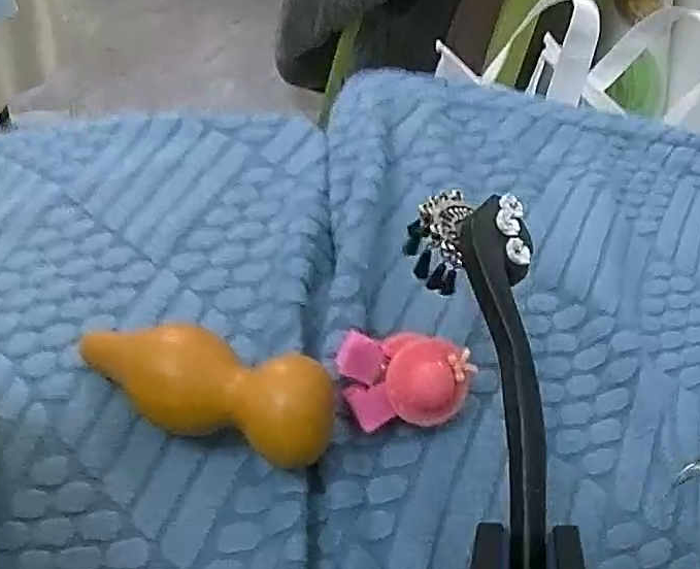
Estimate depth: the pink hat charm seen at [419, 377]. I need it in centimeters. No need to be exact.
Roughly 17 centimeters
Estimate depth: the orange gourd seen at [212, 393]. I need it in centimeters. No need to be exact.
Roughly 16 centimeters
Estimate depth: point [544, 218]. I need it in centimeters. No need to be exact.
Roughly 24 centimeters
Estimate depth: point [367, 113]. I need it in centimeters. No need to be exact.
Roughly 26 centimeters
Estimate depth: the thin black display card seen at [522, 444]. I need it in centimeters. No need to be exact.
Roughly 12 centimeters
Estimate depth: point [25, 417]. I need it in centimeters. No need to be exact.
Roughly 17 centimeters
